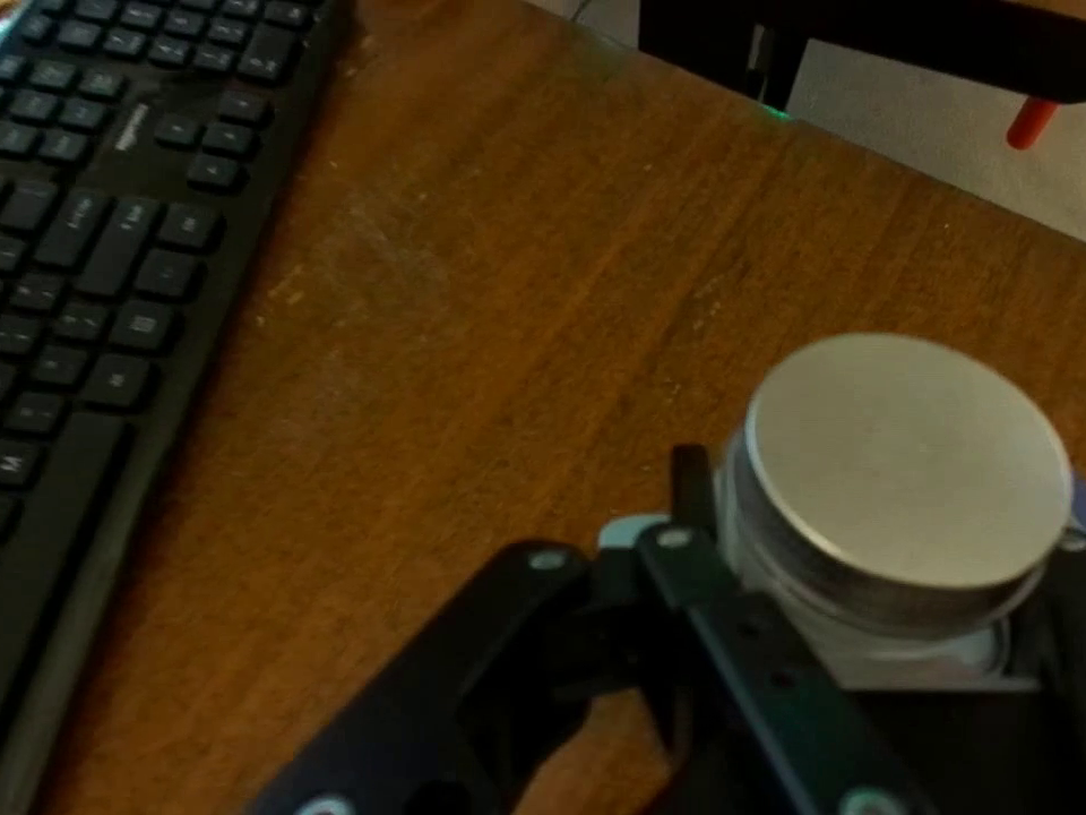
Please tell me the depth of the black keyboard seen at (x=119, y=131) as seen from the camera.
34.9 centimeters
Width of the silver lid seen at (x=904, y=448) please.
4.2 centimeters
In this picture, how far from the camera is the silver lid seen at (x=904, y=448)?
11.4 centimeters
